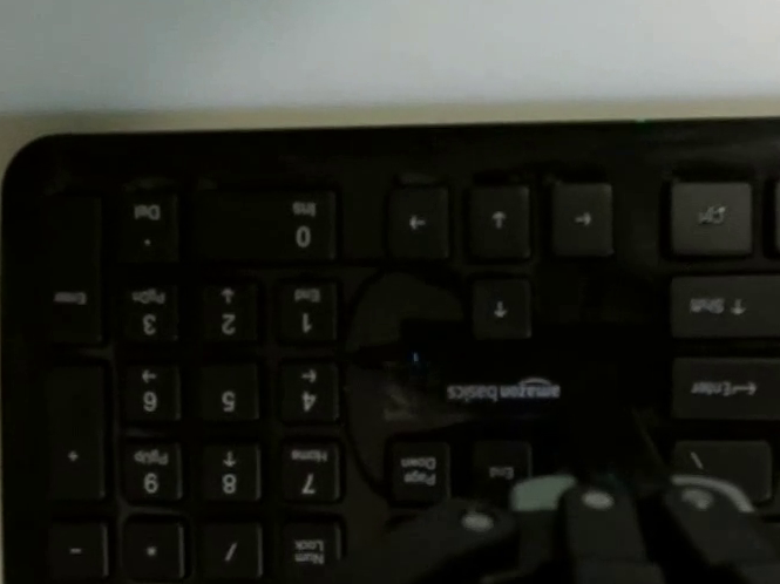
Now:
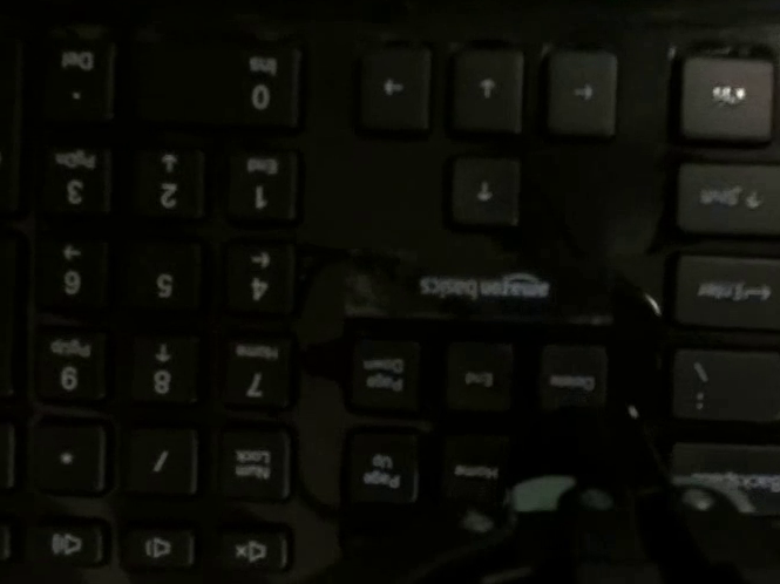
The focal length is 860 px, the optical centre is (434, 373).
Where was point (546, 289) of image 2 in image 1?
[557, 390]
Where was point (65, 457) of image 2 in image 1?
[150, 550]
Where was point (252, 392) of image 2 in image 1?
[306, 489]
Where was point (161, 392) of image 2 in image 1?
[229, 492]
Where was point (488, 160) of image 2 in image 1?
[502, 281]
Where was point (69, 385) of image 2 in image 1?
[151, 488]
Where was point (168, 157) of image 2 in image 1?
[226, 291]
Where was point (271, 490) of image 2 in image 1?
[326, 573]
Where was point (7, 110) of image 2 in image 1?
[89, 257]
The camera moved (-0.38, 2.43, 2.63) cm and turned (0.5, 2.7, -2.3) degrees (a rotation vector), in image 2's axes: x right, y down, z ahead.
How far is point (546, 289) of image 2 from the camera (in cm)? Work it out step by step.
Same point in image 1: (557, 390)
Lens distortion: small
With the camera's turn undone = (557, 390) rotated by (-0.5, -2.7, 2.3) degrees = (515, 401)
Parallax in y = 401 − 289 = 112 px
Pixels from centre = 401 − 373 = 28 px
Depth = (focal length × move down − pixels from centre × move ahead) ÷ parallax = (860 × 2.43 − 28 × 2.63) ÷ 112 = (2089.8 − 73.64) ÷ 112 = 2016.16 ÷ 112 = 18.0 cm
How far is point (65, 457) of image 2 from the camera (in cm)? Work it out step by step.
Same point in image 1: (150, 550)
Lens distortion: small
With the camera's turn undone = (150, 550) rotated by (-0.5, -2.7, 2.3) degrees = (97, 548)
Parallax in y = 548 − 457 = 91 px
Pixels from centre = 548 − 373 = 175 px
Depth = (focal length × move down − pixels from centre × move ahead) ÷ parallax = (860 × 2.43 − 175 × 2.63) ÷ 91 = (2089.8 − 460.25) ÷ 91 = 1629.55 ÷ 91 = 17.9 cm
